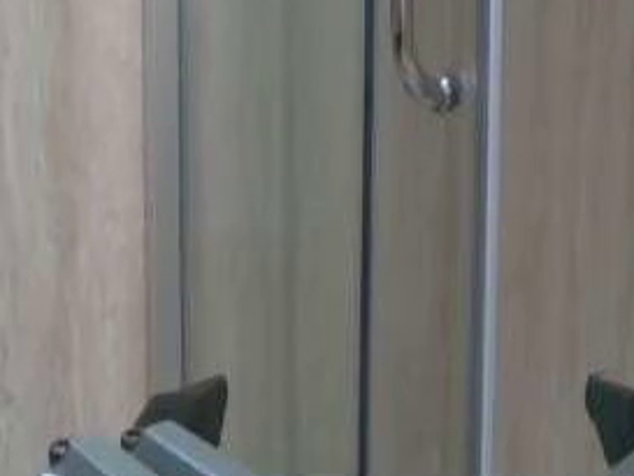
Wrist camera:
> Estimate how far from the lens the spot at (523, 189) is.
1.110 meters
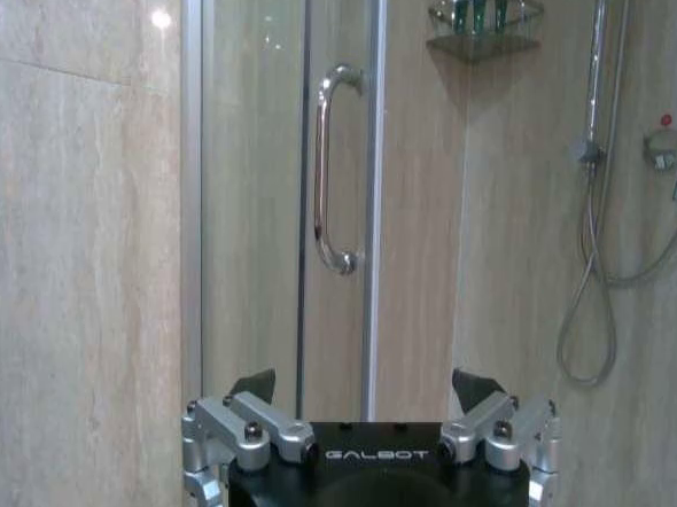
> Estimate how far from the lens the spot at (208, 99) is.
0.676 meters
